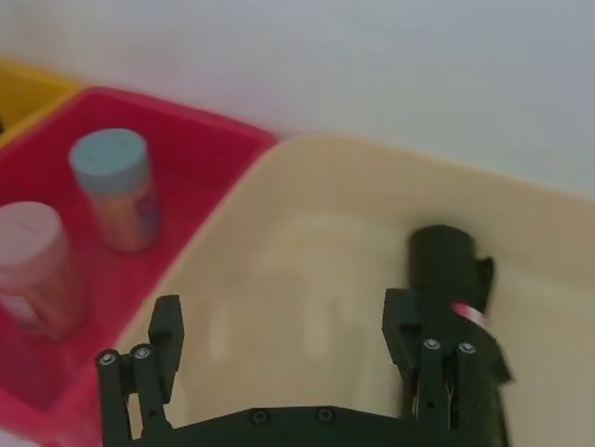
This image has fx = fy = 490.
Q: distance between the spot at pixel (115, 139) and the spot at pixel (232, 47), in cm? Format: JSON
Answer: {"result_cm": 10.5}
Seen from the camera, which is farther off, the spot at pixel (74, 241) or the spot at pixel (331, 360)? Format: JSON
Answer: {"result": "spot at pixel (74, 241)"}
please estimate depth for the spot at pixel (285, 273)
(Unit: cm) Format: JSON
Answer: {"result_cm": 35.6}
